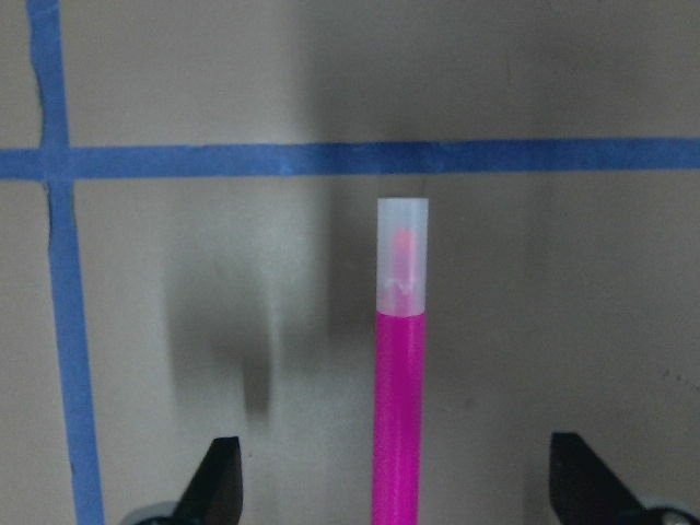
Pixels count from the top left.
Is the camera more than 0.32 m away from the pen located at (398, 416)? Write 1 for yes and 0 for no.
0
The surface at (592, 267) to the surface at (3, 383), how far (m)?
roughly 0.20 m
